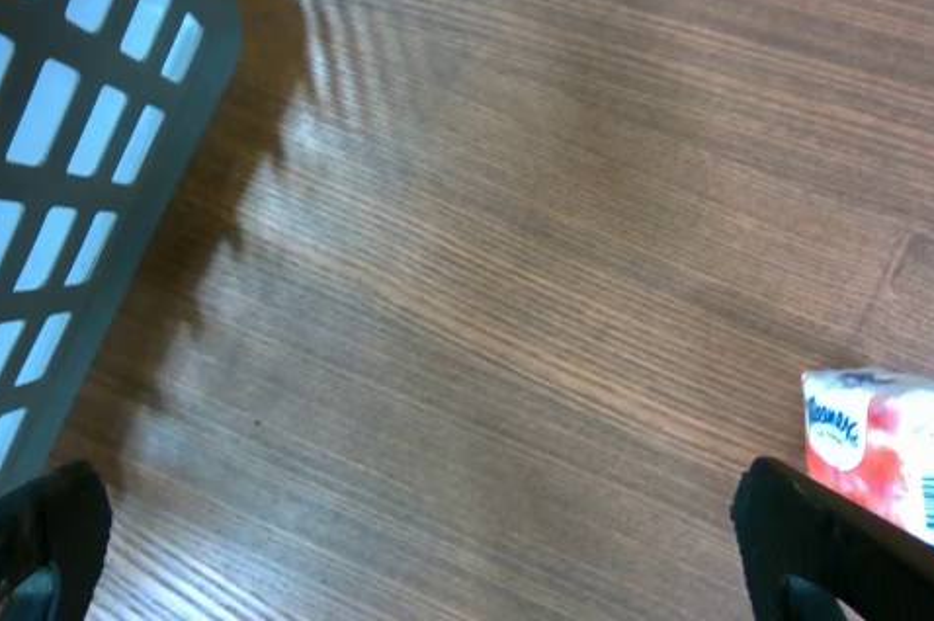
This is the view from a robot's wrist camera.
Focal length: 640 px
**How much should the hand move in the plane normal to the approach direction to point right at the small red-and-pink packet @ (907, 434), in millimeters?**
It's 126 mm right and 37 mm down in the gripper's frame.

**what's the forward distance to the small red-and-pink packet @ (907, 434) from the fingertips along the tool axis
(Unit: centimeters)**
Looks like 5.7 cm.

